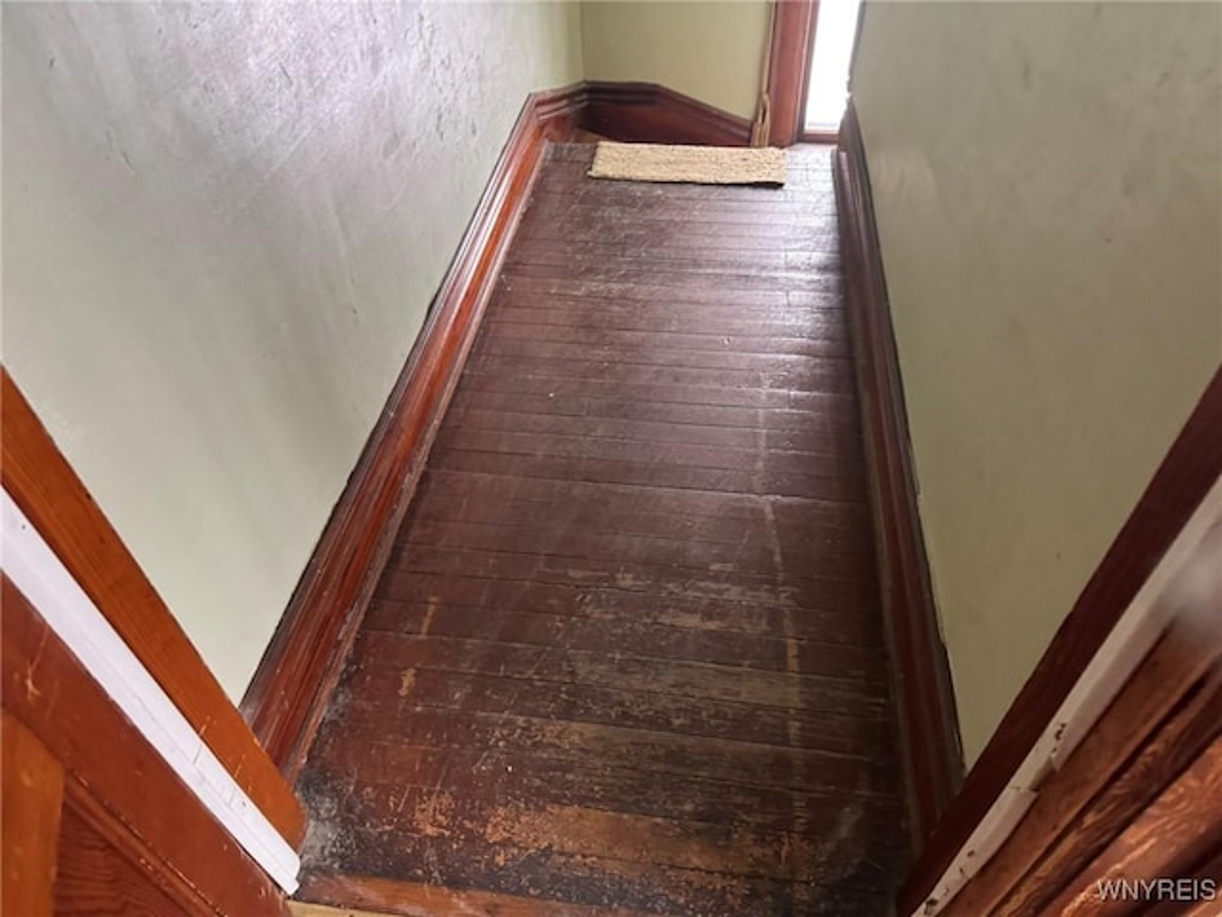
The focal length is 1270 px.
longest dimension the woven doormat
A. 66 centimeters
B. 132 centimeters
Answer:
A
